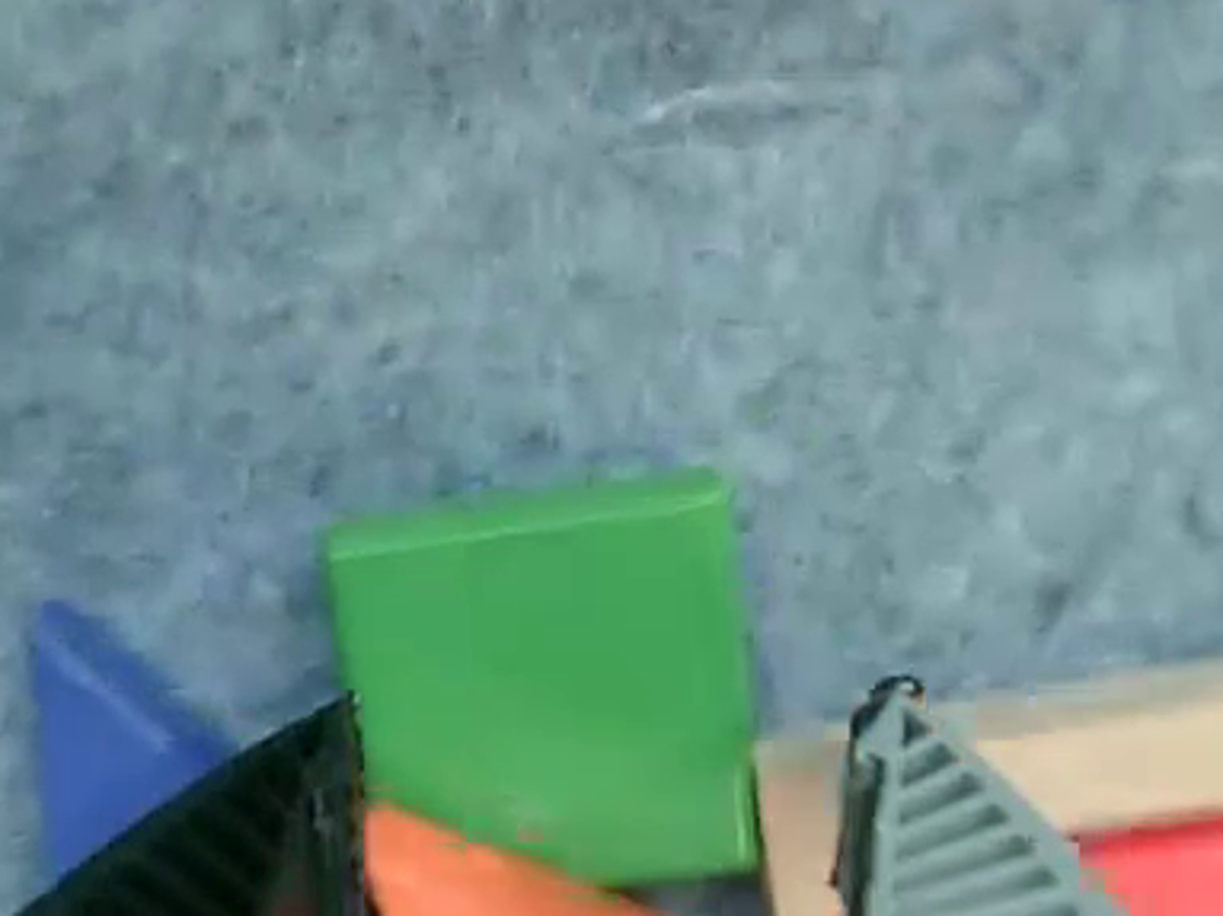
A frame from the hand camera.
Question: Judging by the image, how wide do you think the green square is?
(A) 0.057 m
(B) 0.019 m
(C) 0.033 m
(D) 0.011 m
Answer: C

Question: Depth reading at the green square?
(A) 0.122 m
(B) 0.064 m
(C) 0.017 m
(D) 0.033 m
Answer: A

